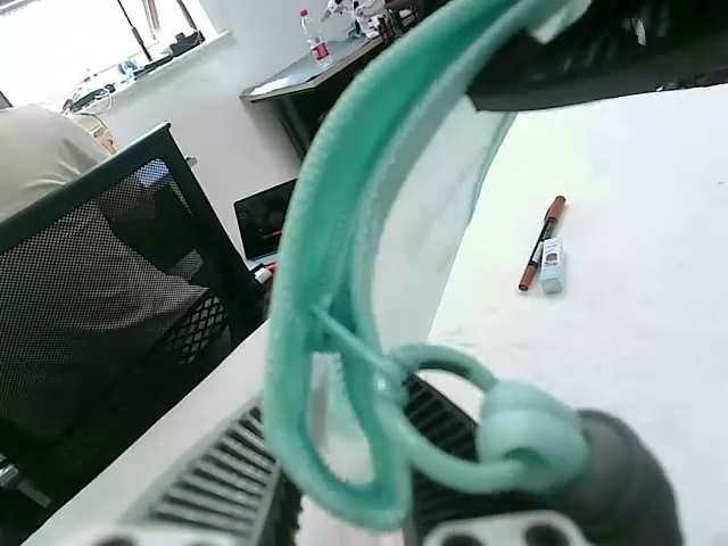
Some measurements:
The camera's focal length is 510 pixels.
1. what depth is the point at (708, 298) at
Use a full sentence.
The distance between the lens and the point at (708, 298) is 0.372 metres.
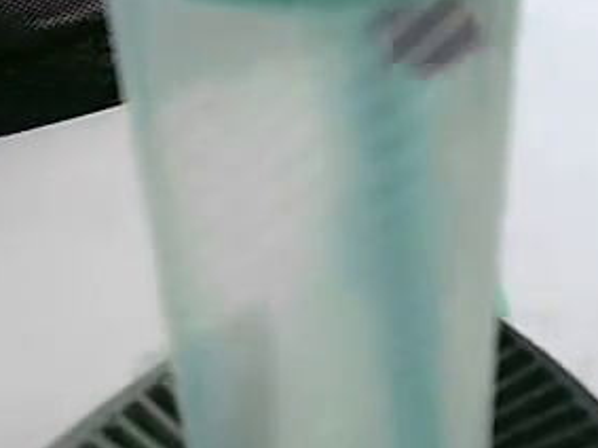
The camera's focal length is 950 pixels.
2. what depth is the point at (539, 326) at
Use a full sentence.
The distance between the lens and the point at (539, 326) is 0.316 metres.
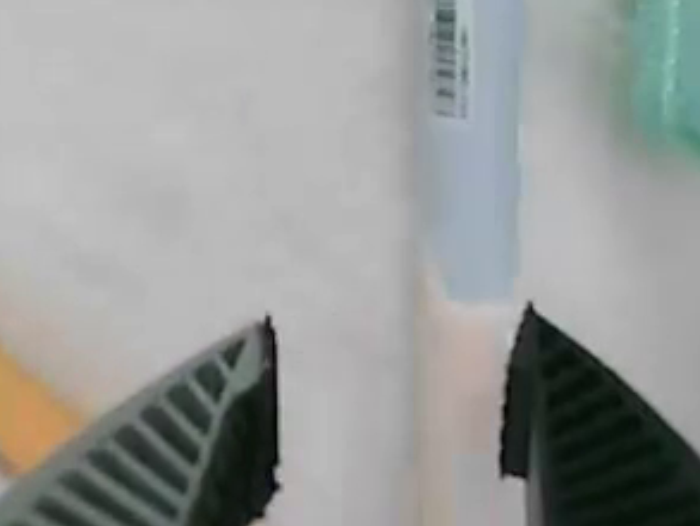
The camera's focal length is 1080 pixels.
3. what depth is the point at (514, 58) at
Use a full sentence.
The distance between the lens and the point at (514, 58) is 0.147 metres.
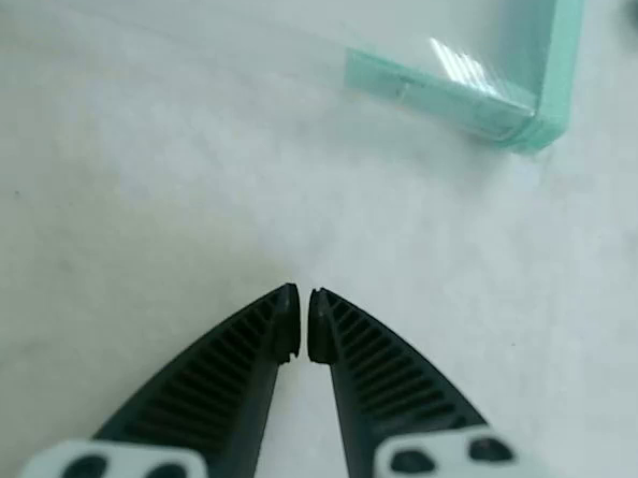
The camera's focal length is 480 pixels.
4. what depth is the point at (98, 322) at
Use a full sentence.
The distance between the lens and the point at (98, 322) is 0.166 metres.
